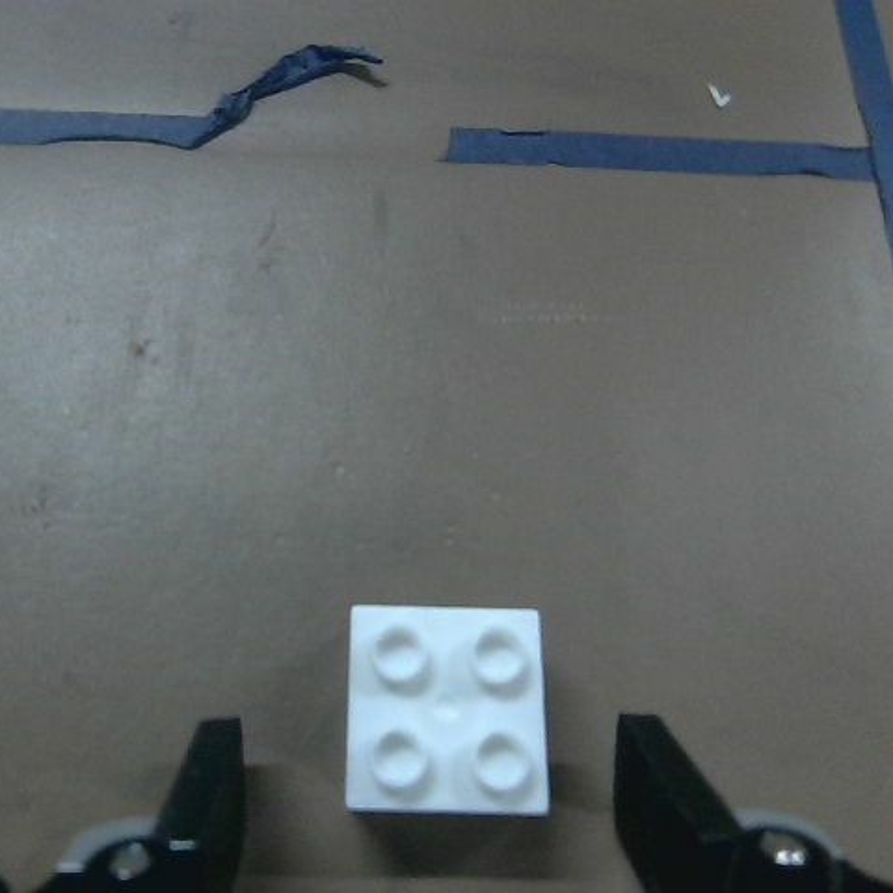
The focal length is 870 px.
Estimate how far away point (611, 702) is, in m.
0.161
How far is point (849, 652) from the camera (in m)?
0.164
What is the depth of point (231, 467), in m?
0.176
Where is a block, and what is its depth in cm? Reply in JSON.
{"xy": [447, 679], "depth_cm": 14.1}
